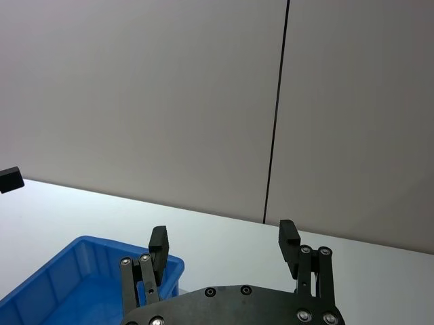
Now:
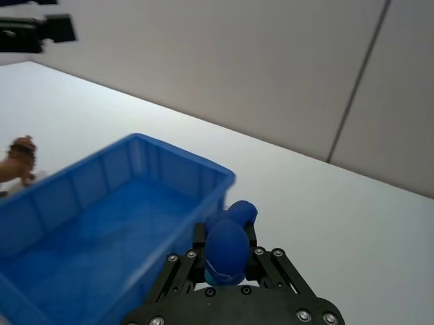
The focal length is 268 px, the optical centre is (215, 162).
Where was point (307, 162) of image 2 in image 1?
[247, 226]
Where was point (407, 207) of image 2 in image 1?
[334, 252]
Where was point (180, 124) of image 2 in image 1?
[124, 210]
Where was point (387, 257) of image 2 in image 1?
hidden
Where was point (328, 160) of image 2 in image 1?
[264, 221]
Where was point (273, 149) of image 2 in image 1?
[215, 220]
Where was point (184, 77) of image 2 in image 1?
[122, 165]
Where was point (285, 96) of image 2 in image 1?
[217, 172]
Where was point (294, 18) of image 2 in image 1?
[211, 111]
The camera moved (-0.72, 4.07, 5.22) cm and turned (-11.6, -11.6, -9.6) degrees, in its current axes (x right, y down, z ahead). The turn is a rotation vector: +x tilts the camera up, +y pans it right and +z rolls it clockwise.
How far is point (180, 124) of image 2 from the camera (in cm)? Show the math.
Match in image 1: (124, 210)
Lens distortion: small
Without the rotation = (124, 210) rotated by (11.6, 11.6, 9.6) degrees = (180, 144)
Disparity in y = 144 - 124 = 20 px
Pixels from centre = 144 - 162 = -18 px
Depth = (focal length × move down - pixels from centre × move ahead) / disparity = (268 × 4.07 - (-18) × 5.22) / 20 = (1090.76 - (-93.96)) / 20 = 1184.72 / 20 = 59.2 cm
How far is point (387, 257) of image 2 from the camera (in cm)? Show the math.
Match in image 1: hidden, so can't triangulate
Depth ≈ 33.4 cm
